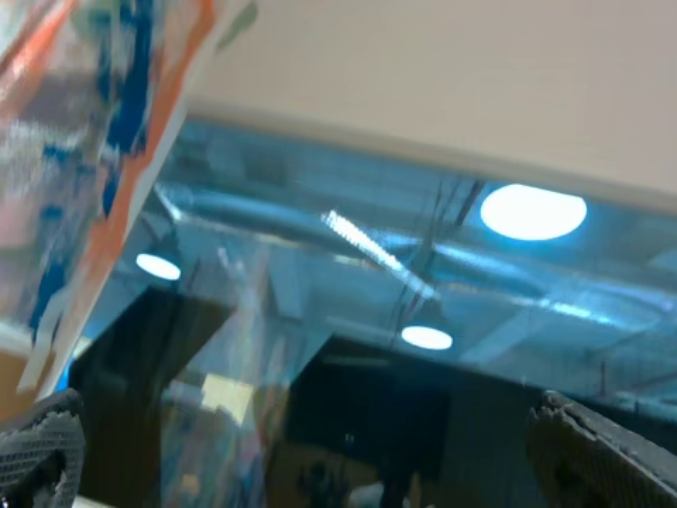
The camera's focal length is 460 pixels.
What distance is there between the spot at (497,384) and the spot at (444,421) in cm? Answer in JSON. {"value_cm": 13.3}
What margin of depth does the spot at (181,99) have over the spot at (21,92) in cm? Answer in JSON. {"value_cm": 45.0}
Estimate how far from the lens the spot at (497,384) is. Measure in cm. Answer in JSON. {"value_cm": 95.3}
